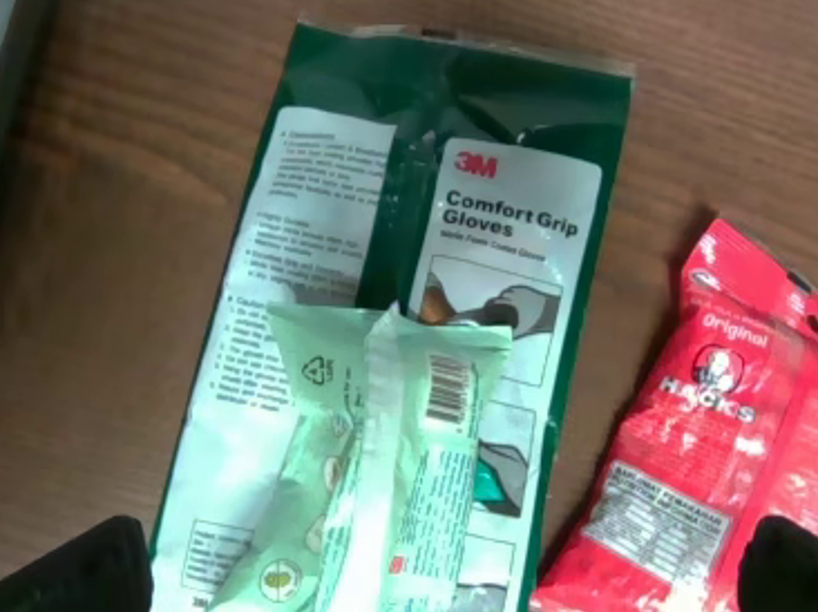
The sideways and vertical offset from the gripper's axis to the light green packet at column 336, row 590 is 30 millimetres to the left and 100 millimetres down.
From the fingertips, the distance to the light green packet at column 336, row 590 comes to 135 millimetres.
